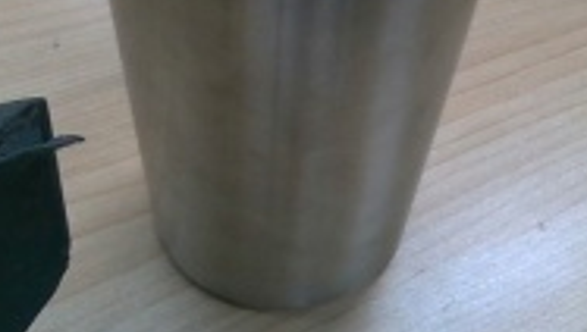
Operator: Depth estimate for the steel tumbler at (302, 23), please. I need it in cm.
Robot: about 12.6 cm
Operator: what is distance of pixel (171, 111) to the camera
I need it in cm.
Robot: about 15.5 cm
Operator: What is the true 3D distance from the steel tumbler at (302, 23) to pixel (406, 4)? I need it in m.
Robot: about 0.020 m
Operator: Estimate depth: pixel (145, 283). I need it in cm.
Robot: about 22.1 cm
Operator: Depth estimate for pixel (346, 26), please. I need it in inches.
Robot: about 5.0 in
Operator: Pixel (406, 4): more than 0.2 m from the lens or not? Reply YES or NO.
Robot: NO
